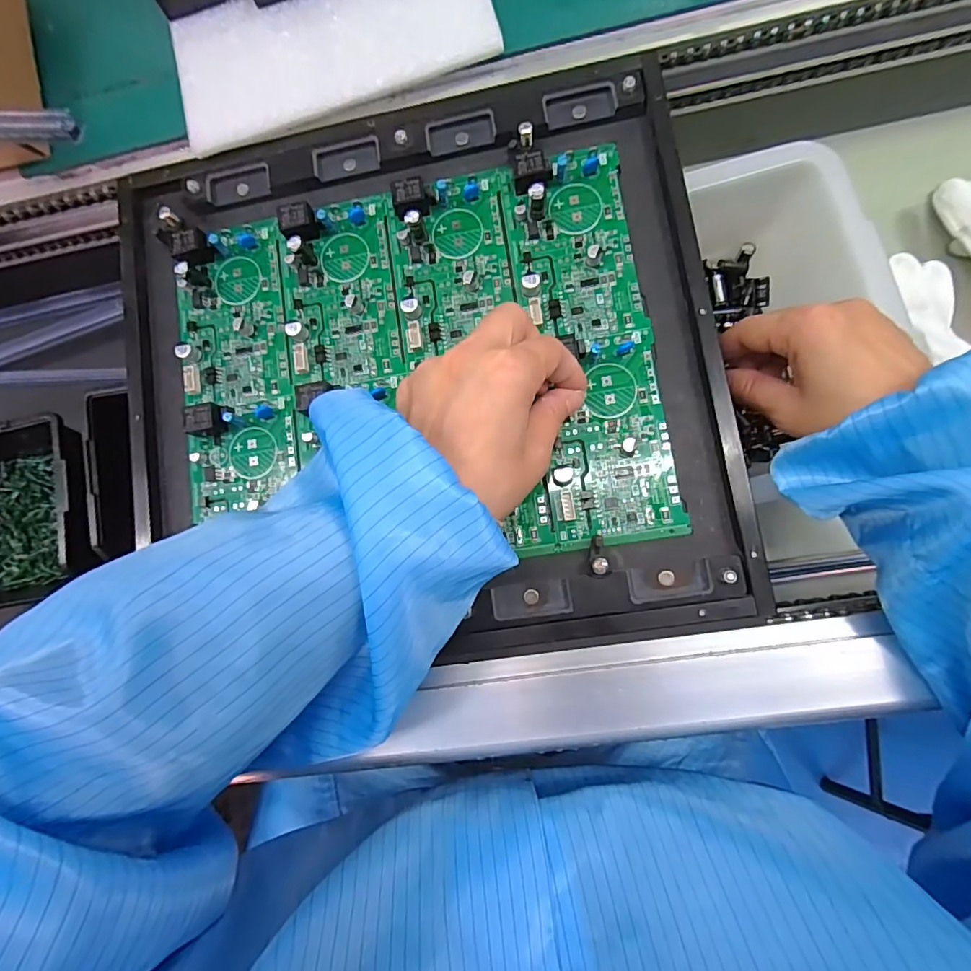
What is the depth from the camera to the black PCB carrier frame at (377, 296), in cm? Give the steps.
Edges: (133, 465), (719, 341)
Real size across the line of sight ≈ 34.8 cm
Size in the image = √((719 - 133)² + (465 - 341)²) = 599 px
Focal length ≈ 500 px
Depth = focal length × real size / size in the image = 500 × 34.8 / 599 = 29.0 cm
